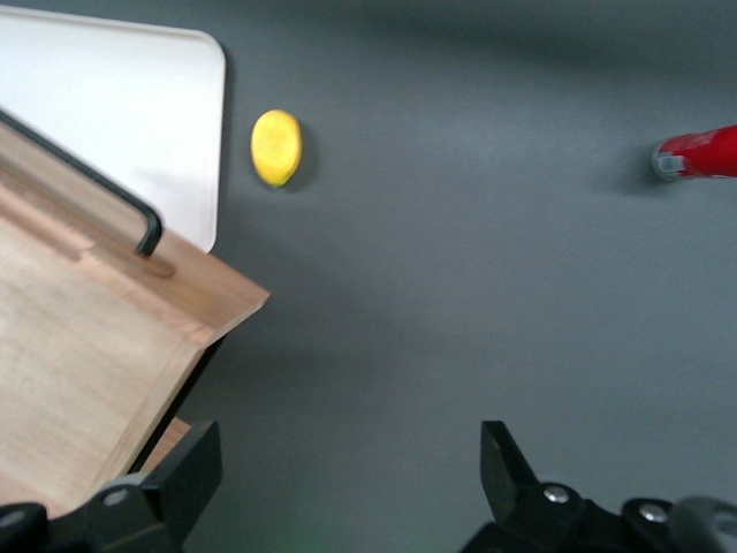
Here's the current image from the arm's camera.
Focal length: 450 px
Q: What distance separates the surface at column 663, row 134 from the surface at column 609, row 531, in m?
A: 0.59 meters
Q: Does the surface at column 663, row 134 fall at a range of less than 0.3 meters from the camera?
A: No
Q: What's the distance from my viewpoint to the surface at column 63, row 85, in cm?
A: 53 centimeters or so.
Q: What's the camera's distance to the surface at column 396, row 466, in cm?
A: The camera is 62 centimeters from the surface at column 396, row 466.
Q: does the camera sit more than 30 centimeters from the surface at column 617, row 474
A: Yes
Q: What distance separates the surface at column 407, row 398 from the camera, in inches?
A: I'd estimate 24 inches.
